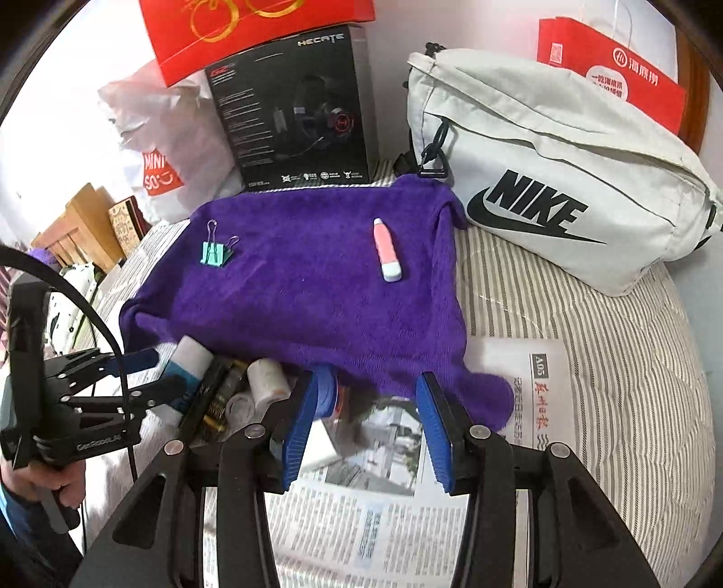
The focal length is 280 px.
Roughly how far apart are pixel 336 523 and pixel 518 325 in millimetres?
208

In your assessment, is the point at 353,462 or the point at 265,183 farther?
the point at 265,183

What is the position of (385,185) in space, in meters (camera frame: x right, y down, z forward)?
(0.026, -0.174, 0.368)

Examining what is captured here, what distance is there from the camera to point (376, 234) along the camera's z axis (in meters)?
0.277

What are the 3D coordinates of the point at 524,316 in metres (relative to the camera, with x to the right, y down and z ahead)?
(0.140, 0.008, 0.218)

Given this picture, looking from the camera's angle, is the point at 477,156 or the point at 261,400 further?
the point at 477,156

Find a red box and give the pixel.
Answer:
(253, 32)

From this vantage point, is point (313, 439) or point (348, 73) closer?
point (313, 439)

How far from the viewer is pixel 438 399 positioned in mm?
96

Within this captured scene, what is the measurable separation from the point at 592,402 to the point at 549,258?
0.151 m

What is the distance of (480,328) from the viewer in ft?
0.710

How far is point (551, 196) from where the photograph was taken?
0.190 meters

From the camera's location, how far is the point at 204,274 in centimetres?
29.2

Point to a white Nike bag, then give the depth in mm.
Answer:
(556, 180), 181 mm

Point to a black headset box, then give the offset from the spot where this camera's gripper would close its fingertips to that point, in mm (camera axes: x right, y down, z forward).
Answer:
(298, 113), offset (-92, -291, 161)

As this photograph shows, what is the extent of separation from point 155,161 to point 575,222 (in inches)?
20.61

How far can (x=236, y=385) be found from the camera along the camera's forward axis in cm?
19.9

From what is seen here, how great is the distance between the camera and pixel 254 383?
0.600 feet

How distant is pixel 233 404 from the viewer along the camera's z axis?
0.621 ft

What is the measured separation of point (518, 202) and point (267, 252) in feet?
0.881
